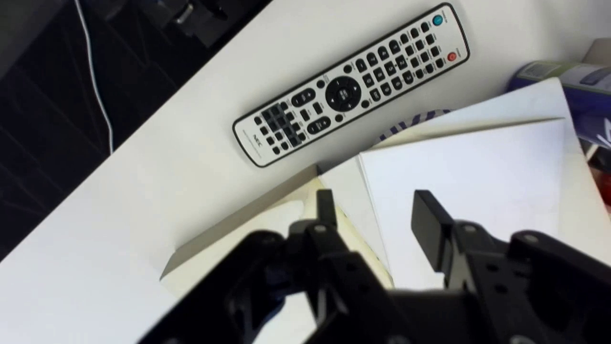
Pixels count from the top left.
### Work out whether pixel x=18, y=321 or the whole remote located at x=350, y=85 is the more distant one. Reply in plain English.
Pixel x=18, y=321.

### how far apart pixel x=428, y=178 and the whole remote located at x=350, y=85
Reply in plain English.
I'd say 10.2 cm.

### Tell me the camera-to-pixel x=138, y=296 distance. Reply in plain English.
39.6 cm from the camera.

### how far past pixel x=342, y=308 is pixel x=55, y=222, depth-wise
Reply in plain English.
My estimate is 28.0 cm.

